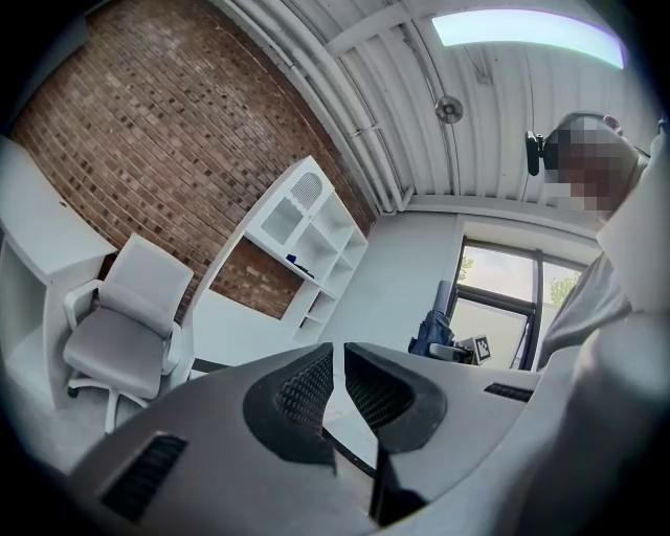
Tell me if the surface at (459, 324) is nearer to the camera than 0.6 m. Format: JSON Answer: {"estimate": false}
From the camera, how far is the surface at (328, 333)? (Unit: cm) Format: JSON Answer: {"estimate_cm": 172.6}
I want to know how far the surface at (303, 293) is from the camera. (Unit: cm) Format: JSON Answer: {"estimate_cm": 129.9}
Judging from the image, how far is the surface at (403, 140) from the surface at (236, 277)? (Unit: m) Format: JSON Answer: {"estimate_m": 1.999}
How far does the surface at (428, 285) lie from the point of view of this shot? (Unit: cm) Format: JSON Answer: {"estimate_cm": 140.0}
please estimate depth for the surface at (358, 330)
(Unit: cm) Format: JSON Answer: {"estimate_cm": 156.7}
